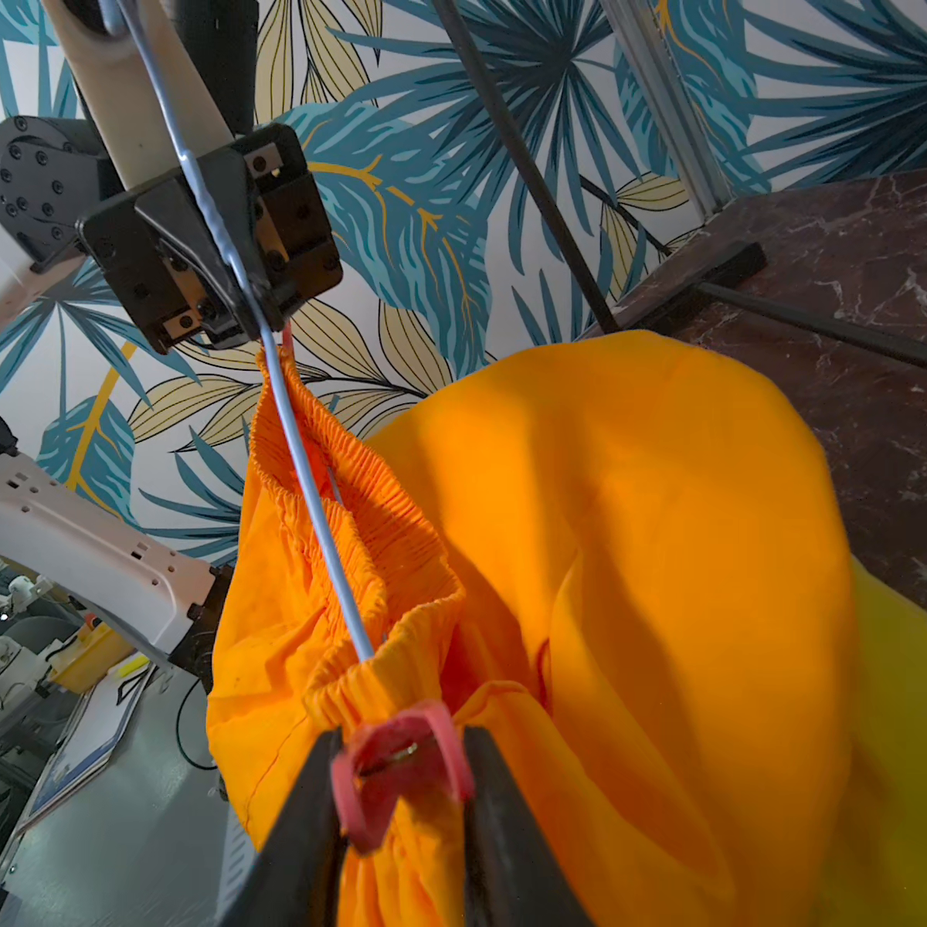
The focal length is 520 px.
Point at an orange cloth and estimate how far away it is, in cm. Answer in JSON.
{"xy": [589, 532], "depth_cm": 20.0}
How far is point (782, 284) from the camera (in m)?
0.49
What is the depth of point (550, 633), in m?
0.17
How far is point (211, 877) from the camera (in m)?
0.43
